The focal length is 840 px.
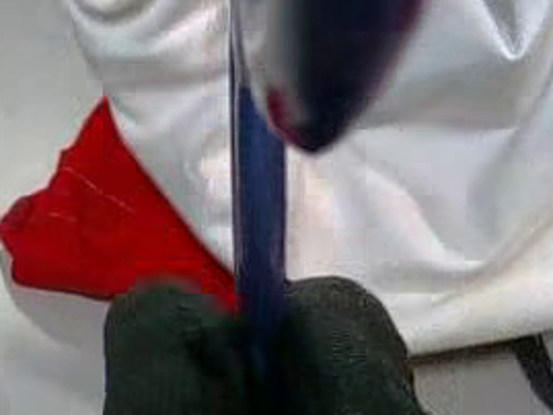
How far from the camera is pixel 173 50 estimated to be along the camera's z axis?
219 millimetres

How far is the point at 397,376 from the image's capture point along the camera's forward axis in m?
0.076

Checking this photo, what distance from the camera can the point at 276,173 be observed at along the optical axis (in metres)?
0.090

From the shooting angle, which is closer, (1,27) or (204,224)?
(204,224)

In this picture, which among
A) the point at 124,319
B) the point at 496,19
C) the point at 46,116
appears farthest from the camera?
the point at 46,116

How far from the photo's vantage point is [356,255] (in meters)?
0.228

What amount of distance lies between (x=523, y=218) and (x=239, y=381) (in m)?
0.148

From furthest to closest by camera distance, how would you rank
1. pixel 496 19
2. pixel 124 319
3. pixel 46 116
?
pixel 46 116 > pixel 496 19 > pixel 124 319

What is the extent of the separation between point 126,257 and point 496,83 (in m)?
0.107

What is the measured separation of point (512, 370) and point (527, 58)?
0.095 metres

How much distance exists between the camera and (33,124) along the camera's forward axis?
0.291 metres

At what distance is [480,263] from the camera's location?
0.713 ft

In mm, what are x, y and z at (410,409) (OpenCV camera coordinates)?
(11, 17, 71)

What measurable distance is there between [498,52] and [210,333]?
5.81 inches

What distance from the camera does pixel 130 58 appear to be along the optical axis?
222 millimetres

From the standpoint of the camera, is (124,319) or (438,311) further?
(438,311)

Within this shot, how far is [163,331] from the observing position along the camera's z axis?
0.268ft

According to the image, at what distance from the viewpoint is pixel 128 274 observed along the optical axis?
0.752 feet

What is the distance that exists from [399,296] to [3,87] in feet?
0.542

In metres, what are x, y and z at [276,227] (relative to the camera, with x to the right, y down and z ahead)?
(0.000, 0.002, 0.091)

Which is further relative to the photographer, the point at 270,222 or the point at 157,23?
the point at 157,23

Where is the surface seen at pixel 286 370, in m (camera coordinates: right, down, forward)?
(0.001, 0.016, 0.079)

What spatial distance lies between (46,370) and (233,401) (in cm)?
17.2
